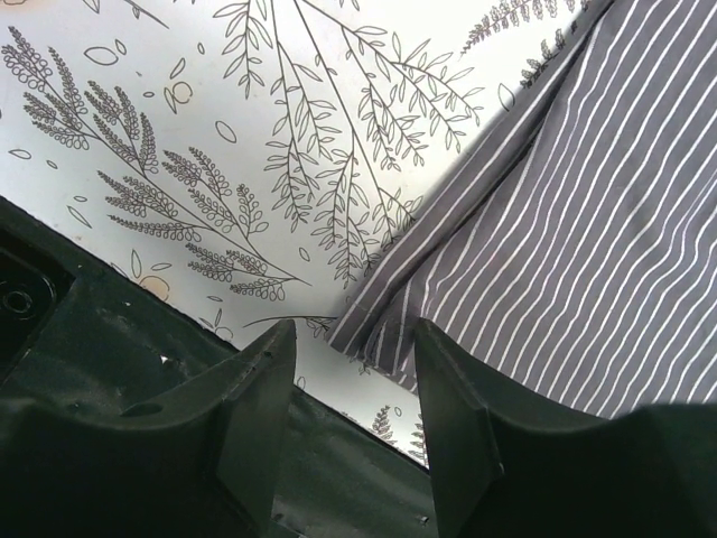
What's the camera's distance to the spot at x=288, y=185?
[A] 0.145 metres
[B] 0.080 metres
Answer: A
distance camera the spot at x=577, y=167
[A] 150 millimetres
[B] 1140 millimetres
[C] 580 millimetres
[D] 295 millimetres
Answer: A
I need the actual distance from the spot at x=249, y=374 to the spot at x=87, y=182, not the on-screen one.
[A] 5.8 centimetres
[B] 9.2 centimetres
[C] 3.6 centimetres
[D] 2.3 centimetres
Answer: B
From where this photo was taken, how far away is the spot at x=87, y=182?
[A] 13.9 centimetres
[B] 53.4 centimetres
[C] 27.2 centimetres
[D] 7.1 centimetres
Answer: A
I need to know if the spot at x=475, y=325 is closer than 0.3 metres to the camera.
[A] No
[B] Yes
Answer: B
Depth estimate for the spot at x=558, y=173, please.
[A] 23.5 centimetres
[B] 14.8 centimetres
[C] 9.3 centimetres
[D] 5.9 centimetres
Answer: B
